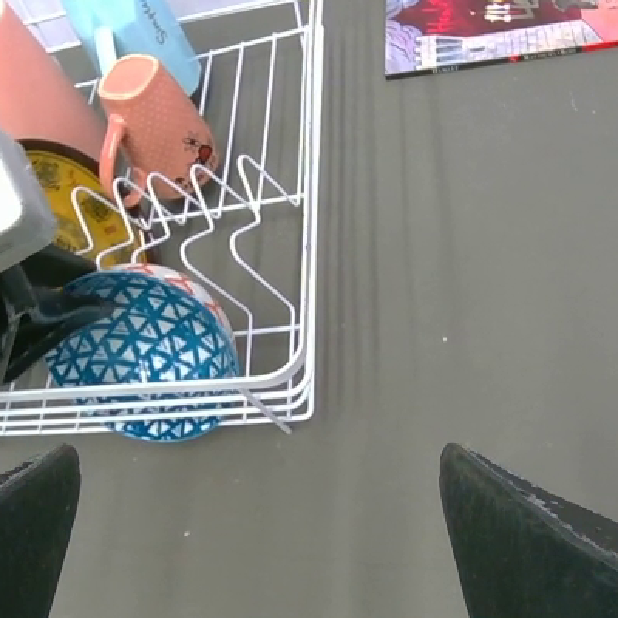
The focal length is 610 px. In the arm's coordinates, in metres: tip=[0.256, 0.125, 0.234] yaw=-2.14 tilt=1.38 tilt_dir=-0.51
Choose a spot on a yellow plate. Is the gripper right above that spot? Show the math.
Yellow plate: pixel (62, 169)
Spot straight below the gripper: (373, 595)
Offset right in the image ≈ -0.187 m
Offset up in the image ≈ 0.281 m
Image right, in the arm's axes = (cos(yaw), sin(yaw)) = (cos(-2.14), sin(-2.14)) = (-0.539, -0.842)
Image up, in the arm's axes = (-sin(yaw), cos(yaw)) = (0.842, -0.539)
Move = offset right × image right + offset up × image up = -0.187 × (-0.539, -0.842) + 0.281 × (0.842, -0.539) = (0.337, 0.006) m
Target = tip + move = (0.256, 0.125) + (0.337, 0.006) = (0.593, 0.131) m
Distance to move = √(0.337² + 0.006²) = 0.337 m
Lined up (within 0.02 m)? 0.337 ≥ 0.02, so no
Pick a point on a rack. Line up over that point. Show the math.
Rack: pixel (240, 237)
Spot straight below the gripper: (373, 595)
Offset right in the image ≈ -0.080 m
Offset up in the image ≈ 0.264 m
Image right, in the arm's axes = (cos(yaw), sin(yaw)) = (cos(-2.14), sin(-2.14)) = (-0.539, -0.842)
Image up, in the arm's axes = (-sin(yaw), cos(yaw)) = (0.842, -0.539)
Move = offset right × image right + offset up × image up = -0.080 × (-0.539, -0.842) + 0.264 × (0.842, -0.539) = (0.265, -0.075) m
Target = tip + move = (0.256, 0.125) + (0.265, -0.075) = (0.521, 0.050) m
Distance to move = √(0.265² + (-0.075)²) = 0.275 m
Lined up before the move (within 0.02 m)? 0.275 ≥ 0.02, so no
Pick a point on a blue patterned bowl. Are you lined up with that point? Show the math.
Blue patterned bowl: pixel (161, 337)
Spot straight below the gripper: (373, 595)
Offset right in the image ≈ -0.112 m
Offset up in the image ≈ 0.148 m
Image right, in the arm's axes = (cos(yaw), sin(yaw)) = (cos(-2.14), sin(-2.14)) = (-0.539, -0.842)
Image up, in the arm's axes = (-sin(yaw), cos(yaw)) = (0.842, -0.539)
Move = offset right × image right + offset up × image up = -0.112 × (-0.539, -0.842) + 0.148 × (0.842, -0.539) = (0.185, 0.015) m
Target = tip + move = (0.256, 0.125) + (0.185, 0.015) = (0.441, 0.140) m
Distance to move = √(0.185² + 0.015²) = 0.186 m
Lined up (within 0.02 m)? 0.186 ≥ 0.02, so no
